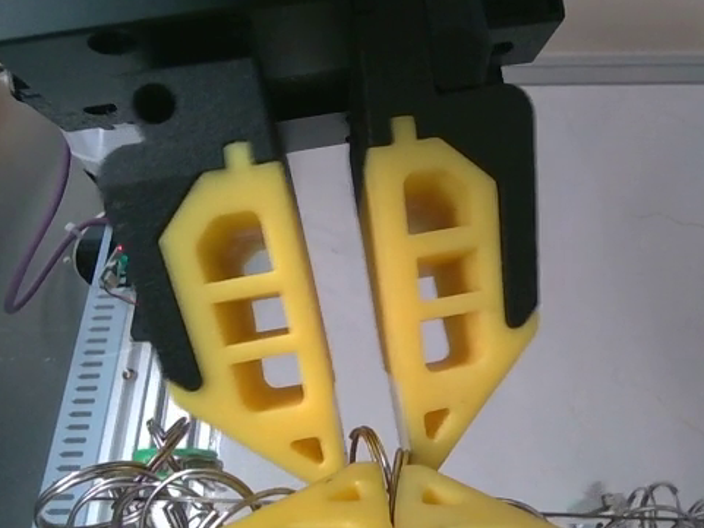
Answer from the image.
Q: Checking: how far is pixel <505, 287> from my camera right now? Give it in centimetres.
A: About 9.5 centimetres.
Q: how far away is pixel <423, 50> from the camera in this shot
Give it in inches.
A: Looks like 3.4 inches.
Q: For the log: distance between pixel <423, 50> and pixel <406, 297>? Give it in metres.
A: ~0.038 metres
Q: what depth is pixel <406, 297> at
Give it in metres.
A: The depth is 0.094 metres.
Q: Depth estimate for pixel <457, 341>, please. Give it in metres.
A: It's about 0.104 metres away.
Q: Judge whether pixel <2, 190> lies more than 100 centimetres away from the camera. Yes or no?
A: no
